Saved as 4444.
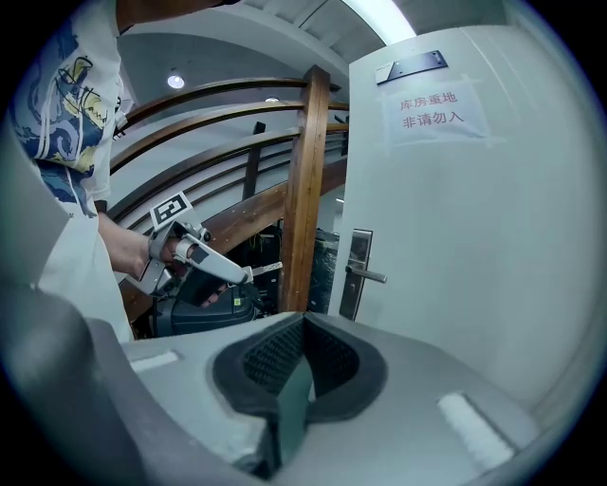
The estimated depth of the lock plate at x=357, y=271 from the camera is 15.2 inches.
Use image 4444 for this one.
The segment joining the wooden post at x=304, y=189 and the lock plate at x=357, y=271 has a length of 21.3 inches.
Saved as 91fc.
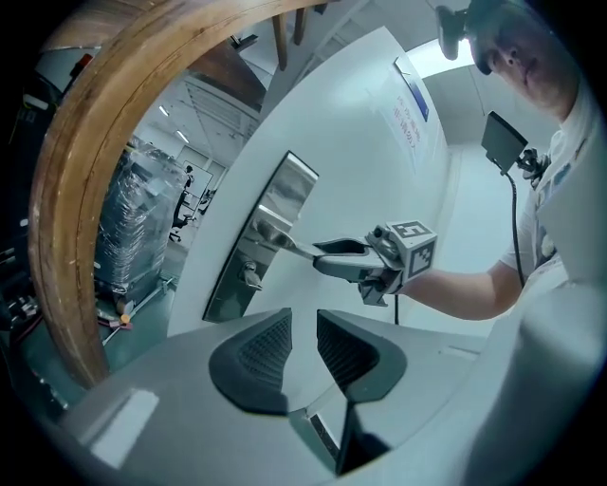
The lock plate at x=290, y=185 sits 8.6 inches from the camera.
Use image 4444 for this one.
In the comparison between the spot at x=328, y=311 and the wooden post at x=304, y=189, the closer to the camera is the spot at x=328, y=311.
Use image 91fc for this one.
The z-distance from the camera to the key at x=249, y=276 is 8.5 inches.
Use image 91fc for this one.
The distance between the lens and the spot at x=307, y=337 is 13.8 inches.
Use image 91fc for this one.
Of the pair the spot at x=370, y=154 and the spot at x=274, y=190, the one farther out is the spot at x=370, y=154.
